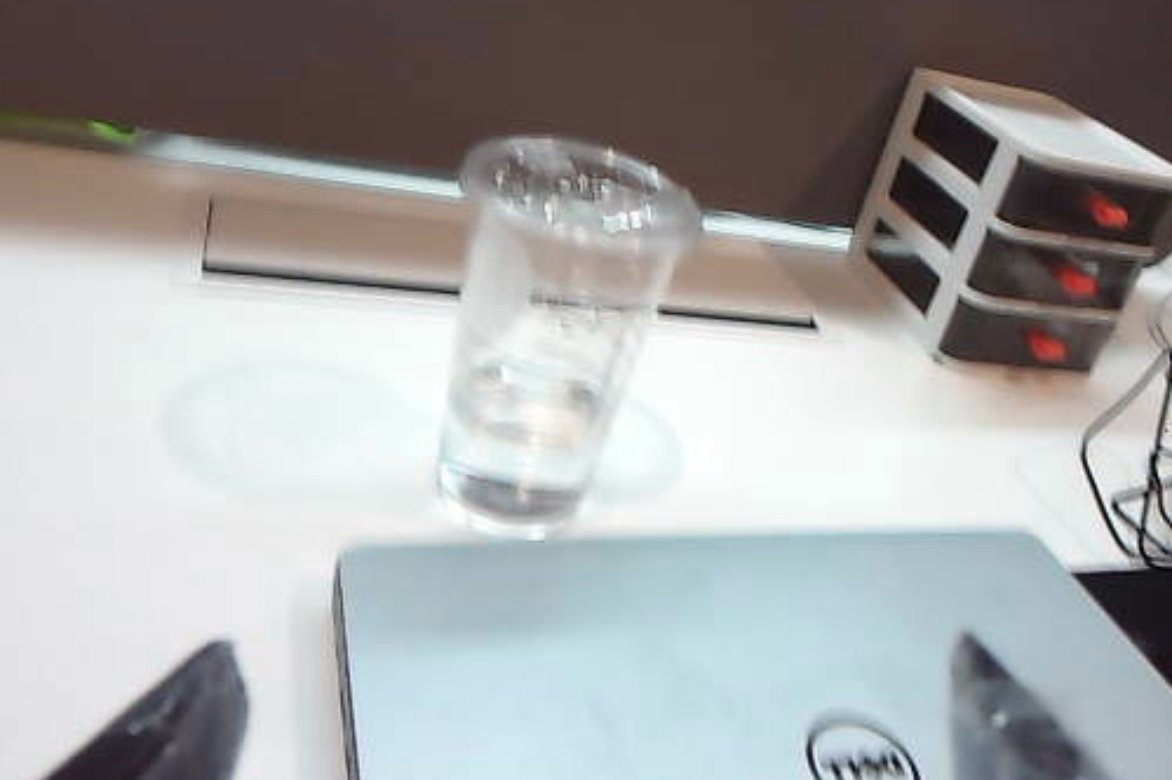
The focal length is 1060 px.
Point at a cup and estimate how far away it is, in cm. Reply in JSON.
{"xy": [555, 332], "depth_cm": 39.7}
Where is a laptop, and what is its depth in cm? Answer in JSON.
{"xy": [748, 675], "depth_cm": 37.7}
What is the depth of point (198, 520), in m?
0.399
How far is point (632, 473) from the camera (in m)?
0.503
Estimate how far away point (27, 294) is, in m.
0.494
